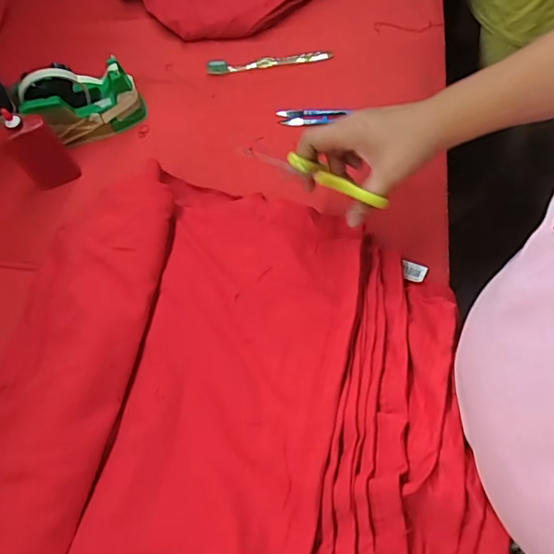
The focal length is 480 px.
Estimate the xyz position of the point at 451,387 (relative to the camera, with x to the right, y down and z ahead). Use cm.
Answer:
(15.7, 9.9, 42.9)

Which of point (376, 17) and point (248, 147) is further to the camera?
point (376, 17)

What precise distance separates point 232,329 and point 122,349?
4.17 inches

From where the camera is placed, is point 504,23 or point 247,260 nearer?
point 247,260

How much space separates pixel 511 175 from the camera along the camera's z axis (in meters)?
1.513

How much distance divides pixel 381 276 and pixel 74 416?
33.0 cm

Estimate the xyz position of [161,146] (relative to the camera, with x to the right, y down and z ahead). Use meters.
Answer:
(-0.158, -0.178, 0.654)

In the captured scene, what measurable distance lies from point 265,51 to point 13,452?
23.37 inches

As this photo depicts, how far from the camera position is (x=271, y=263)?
502 mm

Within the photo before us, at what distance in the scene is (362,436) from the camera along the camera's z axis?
0.416 metres

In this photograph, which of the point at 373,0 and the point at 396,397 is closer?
the point at 396,397

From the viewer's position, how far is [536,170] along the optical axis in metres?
1.496

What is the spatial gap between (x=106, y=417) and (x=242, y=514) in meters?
0.148

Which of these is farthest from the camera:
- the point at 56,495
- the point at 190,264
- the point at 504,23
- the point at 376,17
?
the point at 504,23

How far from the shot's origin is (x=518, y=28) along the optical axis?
857 millimetres

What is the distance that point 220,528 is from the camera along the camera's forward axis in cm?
39.5

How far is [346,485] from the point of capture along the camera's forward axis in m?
0.401

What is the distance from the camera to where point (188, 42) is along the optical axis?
2.362 ft

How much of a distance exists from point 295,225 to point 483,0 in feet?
2.290

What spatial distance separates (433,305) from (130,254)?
310 mm

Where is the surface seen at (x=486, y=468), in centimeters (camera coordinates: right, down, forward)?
(15.6, 14.2, 35.6)

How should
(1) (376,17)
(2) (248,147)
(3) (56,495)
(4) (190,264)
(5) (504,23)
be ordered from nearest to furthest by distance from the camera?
(3) (56,495) < (4) (190,264) < (2) (248,147) < (1) (376,17) < (5) (504,23)

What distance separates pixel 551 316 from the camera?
24.8cm
